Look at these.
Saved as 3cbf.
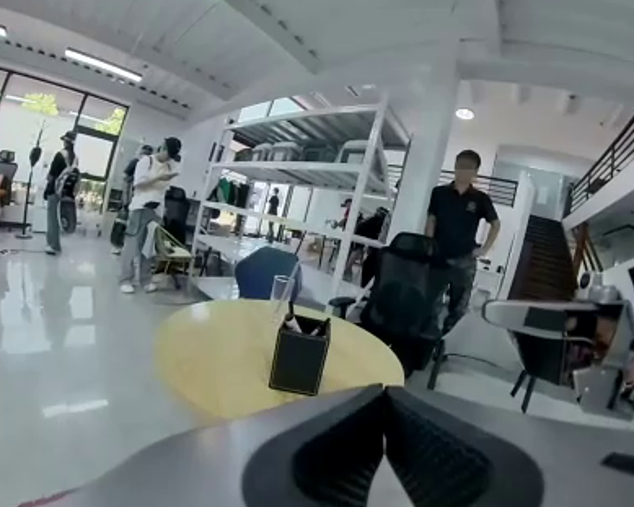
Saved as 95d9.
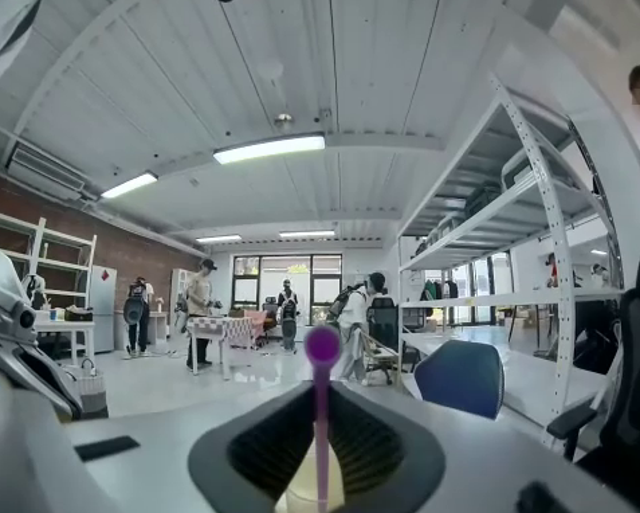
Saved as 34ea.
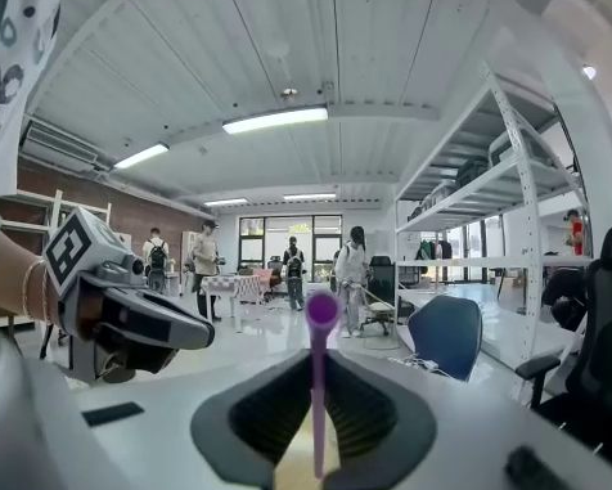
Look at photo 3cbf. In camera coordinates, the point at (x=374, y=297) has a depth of 1.66 metres.
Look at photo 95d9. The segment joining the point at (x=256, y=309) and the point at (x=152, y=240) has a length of 3.29 metres.
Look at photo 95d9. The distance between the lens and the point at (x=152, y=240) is 4.36 metres.
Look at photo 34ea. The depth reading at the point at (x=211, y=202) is 4.75 metres.
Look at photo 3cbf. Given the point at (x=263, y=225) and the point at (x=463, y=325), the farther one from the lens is the point at (x=263, y=225).
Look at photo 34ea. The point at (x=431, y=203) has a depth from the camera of 1.61 metres.
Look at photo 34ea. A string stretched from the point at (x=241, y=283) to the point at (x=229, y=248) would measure 2.38 metres.
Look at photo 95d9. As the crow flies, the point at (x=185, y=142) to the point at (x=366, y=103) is 2.19 metres.
